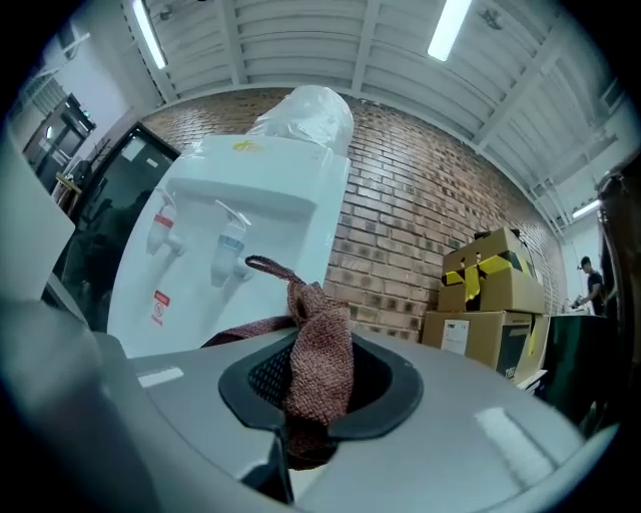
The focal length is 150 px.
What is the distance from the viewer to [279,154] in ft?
0.58

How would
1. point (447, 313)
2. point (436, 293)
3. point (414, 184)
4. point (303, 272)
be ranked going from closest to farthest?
point (303, 272), point (447, 313), point (436, 293), point (414, 184)

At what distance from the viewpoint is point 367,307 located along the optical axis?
1.762 feet

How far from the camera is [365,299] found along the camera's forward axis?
1.791ft

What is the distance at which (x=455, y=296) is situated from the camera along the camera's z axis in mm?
407

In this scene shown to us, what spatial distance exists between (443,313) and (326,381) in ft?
1.91

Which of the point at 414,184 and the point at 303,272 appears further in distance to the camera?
the point at 414,184

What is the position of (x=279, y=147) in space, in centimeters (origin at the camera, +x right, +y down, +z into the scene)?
(-5.9, -14.4, 18.2)

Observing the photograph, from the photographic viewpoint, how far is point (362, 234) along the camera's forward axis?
2.051ft

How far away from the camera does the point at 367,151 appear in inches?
31.32

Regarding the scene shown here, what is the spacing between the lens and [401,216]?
670mm

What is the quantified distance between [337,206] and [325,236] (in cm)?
3.9

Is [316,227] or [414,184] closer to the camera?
[316,227]

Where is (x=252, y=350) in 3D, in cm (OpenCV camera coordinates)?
(-3.6, 5.0, 6.5)

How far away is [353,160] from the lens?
758 millimetres

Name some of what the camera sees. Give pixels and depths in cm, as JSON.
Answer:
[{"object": "cloth", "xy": [322, 351], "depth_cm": 6.6}, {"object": "dispenser", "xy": [250, 199], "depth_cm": 17.5}]

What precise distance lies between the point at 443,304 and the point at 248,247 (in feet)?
2.08

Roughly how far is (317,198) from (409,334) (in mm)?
626
